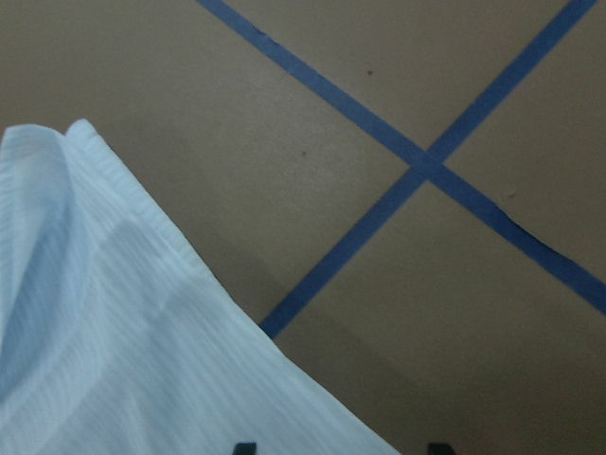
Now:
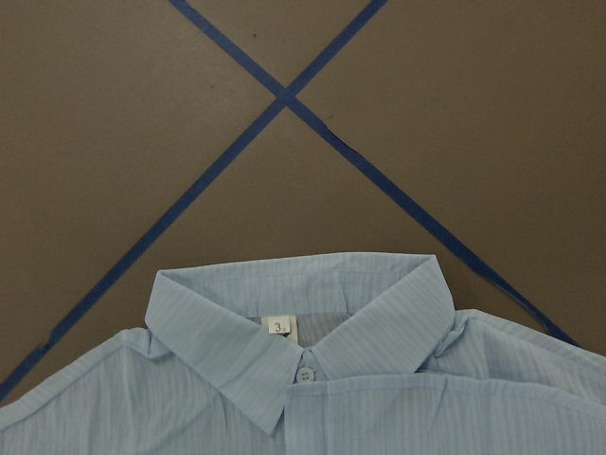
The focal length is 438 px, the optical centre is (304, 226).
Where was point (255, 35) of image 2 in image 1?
[369, 73]
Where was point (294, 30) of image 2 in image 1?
[432, 61]
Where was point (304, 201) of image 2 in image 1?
[473, 351]
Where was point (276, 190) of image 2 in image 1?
[419, 327]
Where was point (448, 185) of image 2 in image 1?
out of view
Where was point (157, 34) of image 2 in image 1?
[225, 82]
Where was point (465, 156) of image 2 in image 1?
out of view
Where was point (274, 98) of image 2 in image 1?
[405, 167]
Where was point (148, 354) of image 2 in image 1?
out of view
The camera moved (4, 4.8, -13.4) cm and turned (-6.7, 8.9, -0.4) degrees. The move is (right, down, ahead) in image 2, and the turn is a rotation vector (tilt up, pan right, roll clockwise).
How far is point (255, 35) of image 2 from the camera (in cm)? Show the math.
Same point in image 1: (369, 73)
Lens distortion: small
With the camera's turn undone = (369, 73) rotated by (6.7, -8.9, 0.4) degrees = (303, 15)
Shift in x = 303 − 255 = 48 px
Pixels from centre = 303 − 304 = -1 px
Depth = (focal length × move right − pixels from centre × move ahead) / shift = (438 × 4 − (-1) × (-13.4)) / 48 = (1752 − 13.4) / 48 = 1738.6 / 48 = 36.2 cm
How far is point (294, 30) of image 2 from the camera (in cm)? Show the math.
Same point in image 1: (432, 61)
Lens distortion: small
With the camera's turn undone = (432, 61) rotated by (6.7, -8.9, 0.4) degrees = (367, 7)
Shift in x = 367 − 294 = 73 px
Pixels from centre = 367 − 304 = 63 px
Depth = (focal length × move right − pixels from centre × move ahead) / shift = (438 × 4 − 63 × (-13.4)) / 73 = (1752 − (-844.2)) / 73 = 2596.2 / 73 = 35.6 cm
